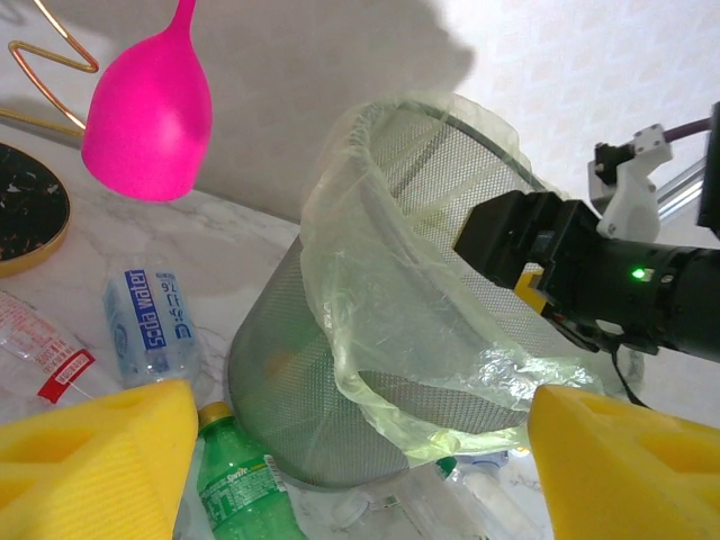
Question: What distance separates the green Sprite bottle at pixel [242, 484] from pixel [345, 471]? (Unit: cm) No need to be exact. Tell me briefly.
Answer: The distance from the green Sprite bottle at pixel [242, 484] to pixel [345, 471] is 9 centimetres.

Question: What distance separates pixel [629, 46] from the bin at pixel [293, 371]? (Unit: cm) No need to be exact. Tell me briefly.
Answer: The distance from pixel [629, 46] to the bin at pixel [293, 371] is 53 centimetres.

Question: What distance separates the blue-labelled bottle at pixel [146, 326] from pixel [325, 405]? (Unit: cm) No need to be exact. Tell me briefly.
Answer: The distance from the blue-labelled bottle at pixel [146, 326] to pixel [325, 405] is 16 centimetres.

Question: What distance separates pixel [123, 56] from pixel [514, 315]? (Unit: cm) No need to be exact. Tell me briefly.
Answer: The distance from pixel [123, 56] to pixel [514, 315] is 37 centimetres.

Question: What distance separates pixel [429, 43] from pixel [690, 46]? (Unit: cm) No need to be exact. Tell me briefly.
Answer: The distance from pixel [429, 43] to pixel [690, 46] is 32 centimetres.

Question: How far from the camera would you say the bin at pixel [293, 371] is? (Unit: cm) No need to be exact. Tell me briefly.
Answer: The estimated depth of the bin at pixel [293, 371] from the camera is 32 centimetres.

